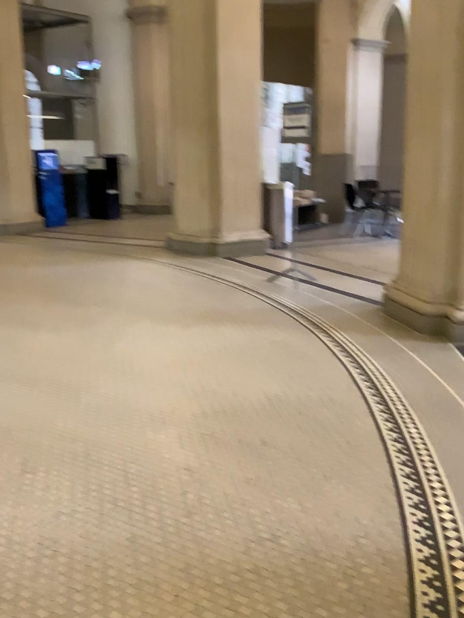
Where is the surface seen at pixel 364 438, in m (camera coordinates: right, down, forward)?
(0.63, 0.62, 3.35)

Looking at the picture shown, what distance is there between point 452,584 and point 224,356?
2.52 metres

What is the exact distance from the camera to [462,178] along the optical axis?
4.80m

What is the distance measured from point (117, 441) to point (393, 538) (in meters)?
1.41

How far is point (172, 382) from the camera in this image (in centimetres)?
413

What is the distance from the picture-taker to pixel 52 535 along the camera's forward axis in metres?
2.54

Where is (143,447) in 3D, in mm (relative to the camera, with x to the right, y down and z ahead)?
(-416, 654, 3270)

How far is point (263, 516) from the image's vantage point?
267cm

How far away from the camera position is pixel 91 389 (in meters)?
4.03

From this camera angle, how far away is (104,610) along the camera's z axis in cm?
214

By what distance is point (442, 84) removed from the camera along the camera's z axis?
16.0ft

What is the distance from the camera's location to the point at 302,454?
3.19 meters

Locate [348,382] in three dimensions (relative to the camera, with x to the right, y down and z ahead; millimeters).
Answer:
(683, 435, 4102)

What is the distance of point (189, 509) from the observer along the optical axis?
2.72m
